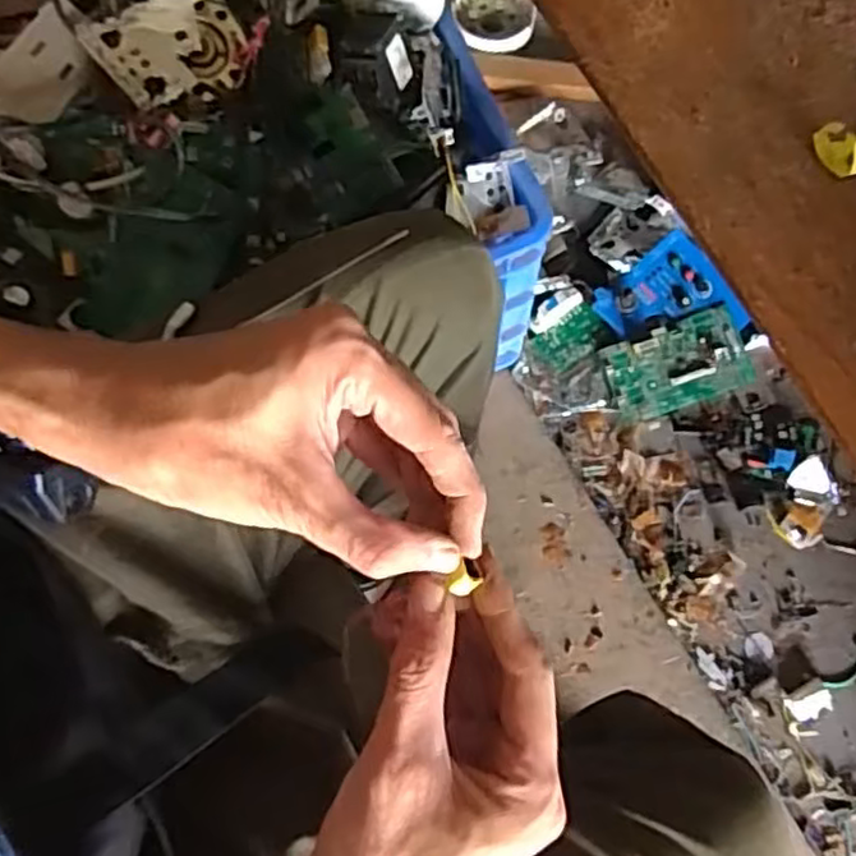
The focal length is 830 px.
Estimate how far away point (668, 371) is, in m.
1.070
